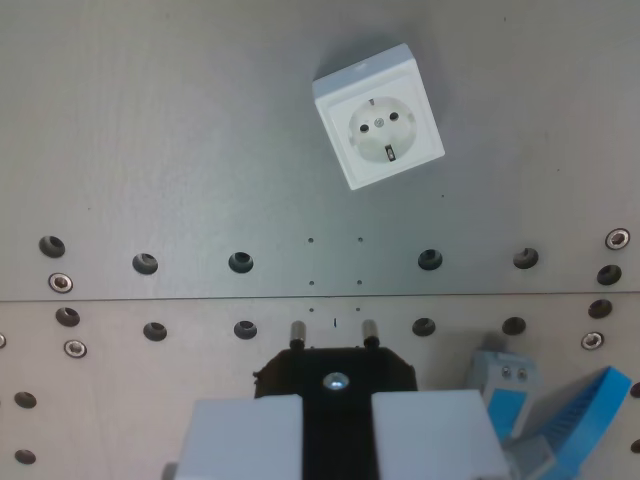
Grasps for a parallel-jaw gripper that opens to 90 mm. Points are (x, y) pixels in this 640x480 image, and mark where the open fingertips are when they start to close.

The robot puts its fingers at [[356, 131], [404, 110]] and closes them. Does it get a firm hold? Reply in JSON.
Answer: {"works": false, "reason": "too_narrow"}

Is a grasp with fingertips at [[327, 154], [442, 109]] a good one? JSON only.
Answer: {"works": true}

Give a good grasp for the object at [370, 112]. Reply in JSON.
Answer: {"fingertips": [[316, 139], [441, 88]]}

